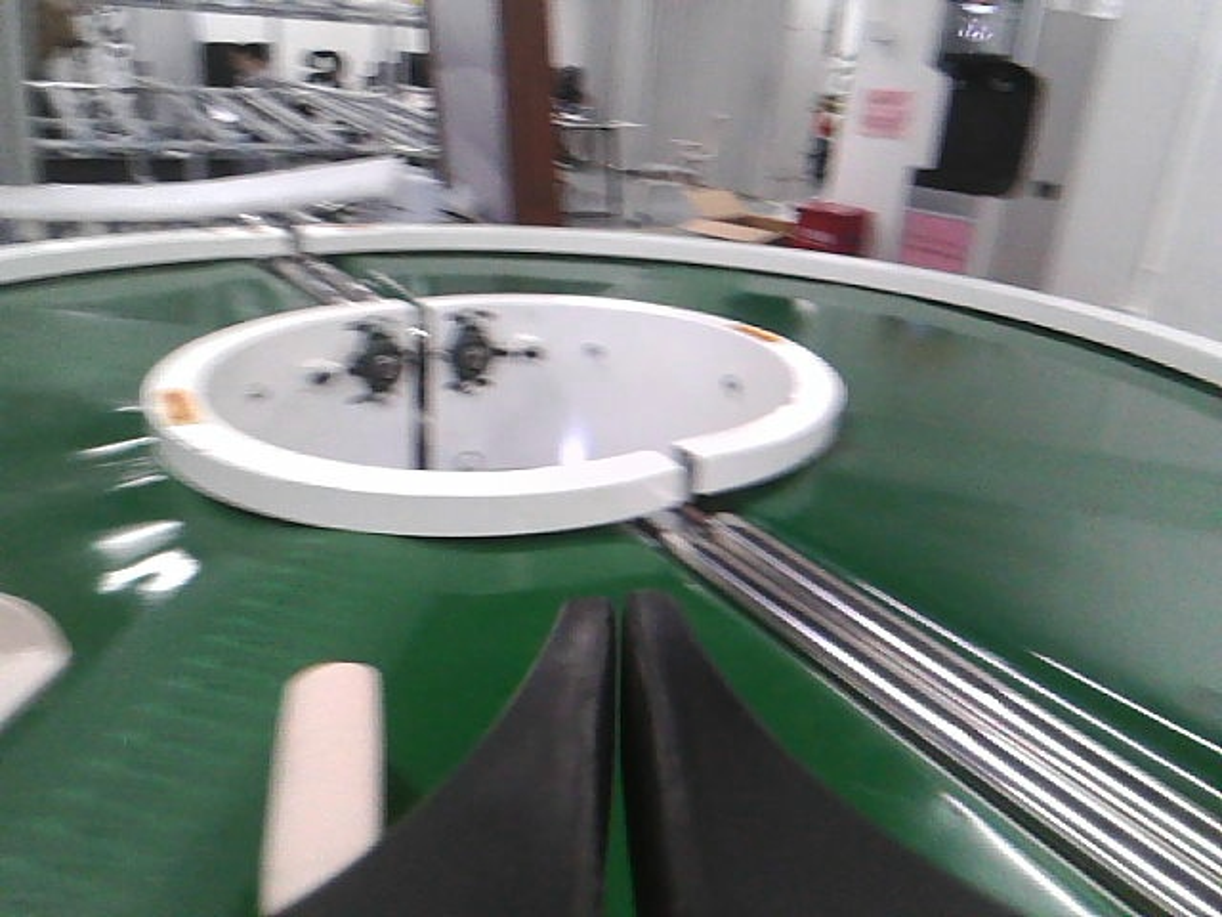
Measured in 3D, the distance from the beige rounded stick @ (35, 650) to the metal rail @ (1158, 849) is 56 centimeters.
